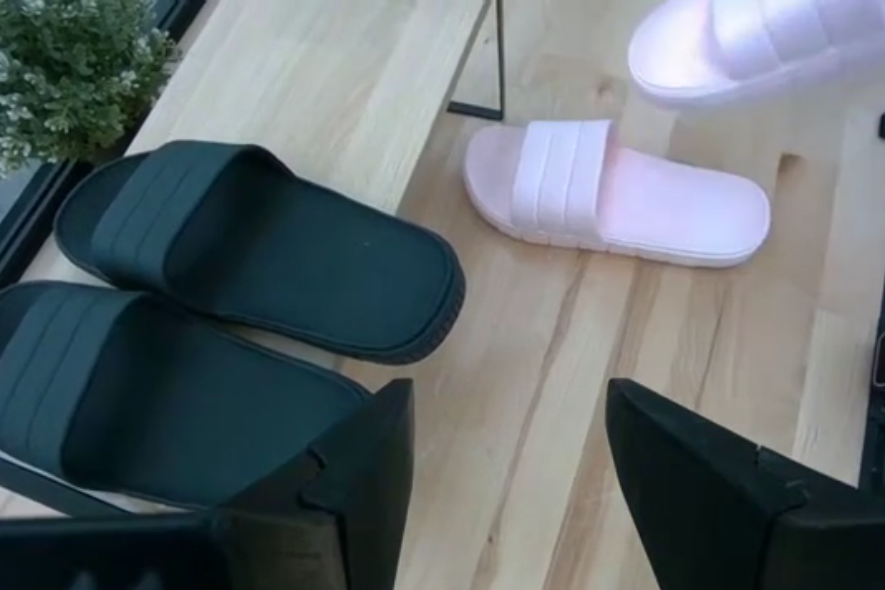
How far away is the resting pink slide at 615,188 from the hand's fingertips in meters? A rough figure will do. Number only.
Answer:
0.36
